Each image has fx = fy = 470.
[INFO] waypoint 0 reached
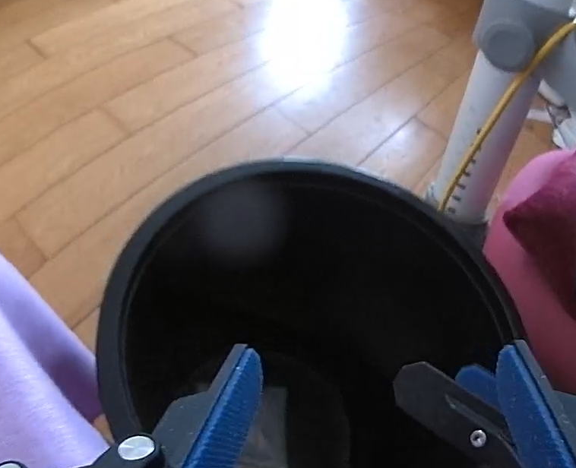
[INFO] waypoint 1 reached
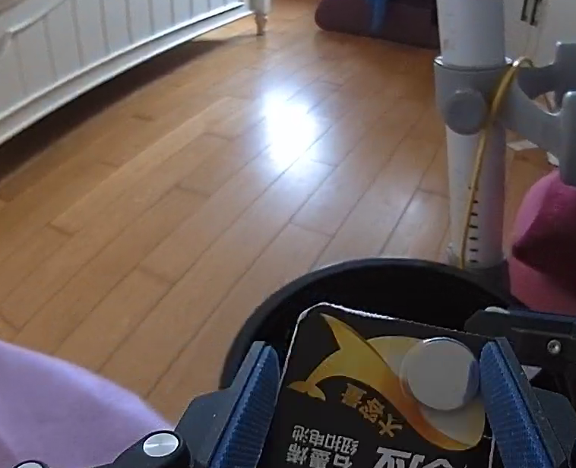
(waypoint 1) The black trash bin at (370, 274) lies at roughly 409 millimeters from the camera.
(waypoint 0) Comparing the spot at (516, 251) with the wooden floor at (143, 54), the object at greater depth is the wooden floor at (143, 54).
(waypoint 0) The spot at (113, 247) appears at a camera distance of 758 millimeters.
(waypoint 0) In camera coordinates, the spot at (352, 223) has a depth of 353 millimeters.
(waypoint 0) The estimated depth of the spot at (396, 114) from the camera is 1180 millimeters.
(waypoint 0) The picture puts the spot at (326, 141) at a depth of 1044 millimeters.
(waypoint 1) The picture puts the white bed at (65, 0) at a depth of 1353 millimeters.
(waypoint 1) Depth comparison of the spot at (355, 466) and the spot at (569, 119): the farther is the spot at (569, 119).
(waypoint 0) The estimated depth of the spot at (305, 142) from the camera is 1025 millimeters.
